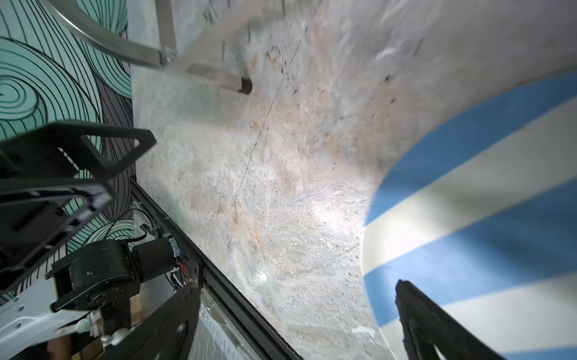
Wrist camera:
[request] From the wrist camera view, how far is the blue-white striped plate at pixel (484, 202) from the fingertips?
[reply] 0.12 meters.
